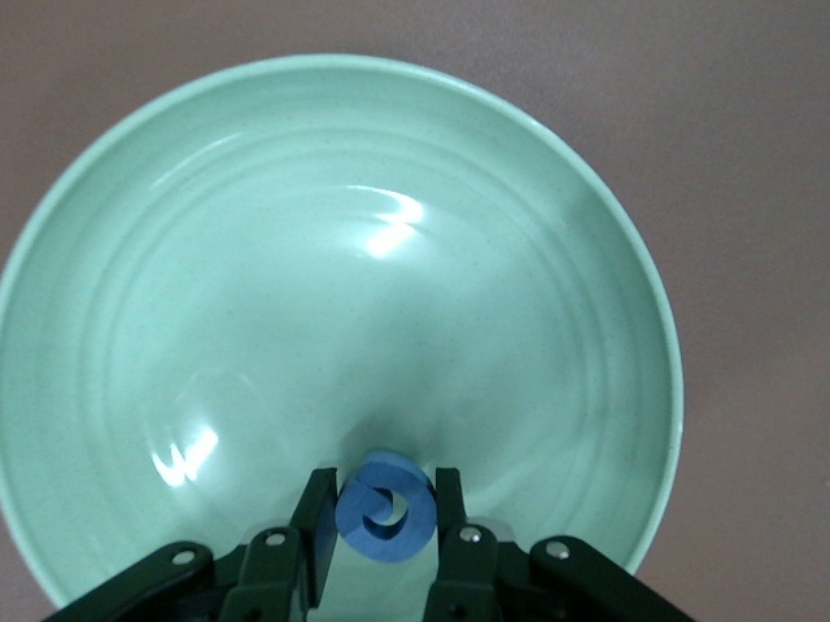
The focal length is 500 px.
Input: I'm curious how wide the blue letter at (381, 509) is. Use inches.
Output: roughly 1.2 in
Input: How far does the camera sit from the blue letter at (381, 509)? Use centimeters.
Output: roughly 14.5 cm
